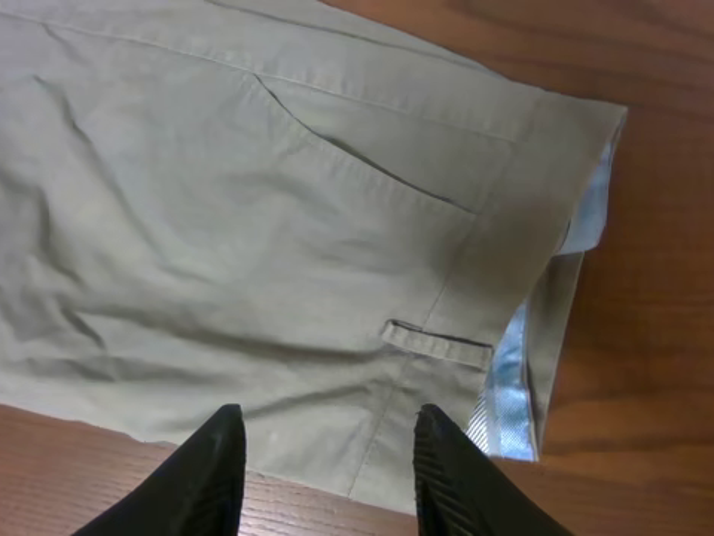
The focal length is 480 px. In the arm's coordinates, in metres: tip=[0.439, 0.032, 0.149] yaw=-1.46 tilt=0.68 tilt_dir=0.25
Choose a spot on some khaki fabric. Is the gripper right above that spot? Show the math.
Khaki fabric: at (213, 206)
Where the gripper would land: (363, 408)
Error right in the image ≈ -0.085 m
Error up in the image ≈ 0.111 m
Image right, in the arm's axes = (cos(yaw), sin(yaw)) = (cos(-1.46), sin(-1.46)) = (0.111, -0.994)
Image up, in the arm's axes = (-sin(yaw), cos(yaw)) = (0.994, 0.111)
Move = error right × image right + error up × image up = -0.085 × (0.111, -0.994) + 0.111 × (0.994, 0.111) = (0.101, 0.097) m
Target = tip + move = (0.439, 0.032) + (0.101, 0.097) = (0.540, 0.129) m
Distance to move = √(0.101² + 0.097²) = 0.140 m
Lined up (within 0.02 m)? 0.140 ≥ 0.02, so no
